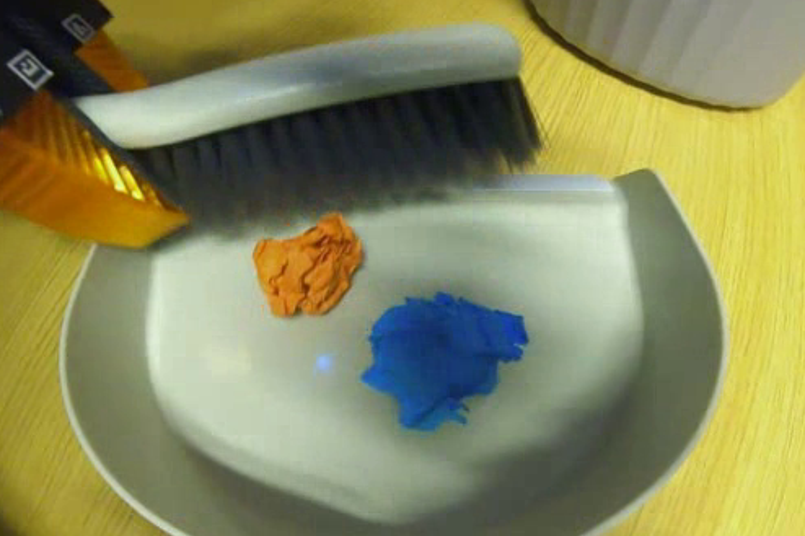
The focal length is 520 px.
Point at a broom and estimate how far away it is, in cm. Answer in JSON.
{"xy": [344, 158], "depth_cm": 15.5}
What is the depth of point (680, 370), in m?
0.141
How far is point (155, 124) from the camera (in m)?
0.130
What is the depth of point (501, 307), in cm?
17.4
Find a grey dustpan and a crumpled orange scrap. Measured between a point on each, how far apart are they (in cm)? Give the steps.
Grey dustpan: at (637, 383), depth ≈ 15.5 cm
Crumpled orange scrap: at (307, 264), depth ≈ 17.7 cm
Offset across the image ≈ 11.8 cm
Depth offset = 17.7 − 15.5 = 2.2 cm
Total distance = √(offset across the image² + depth offset²) = √(11.8² + 2.2²) = 12.0 cm
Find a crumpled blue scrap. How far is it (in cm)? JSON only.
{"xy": [437, 357], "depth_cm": 16.5}
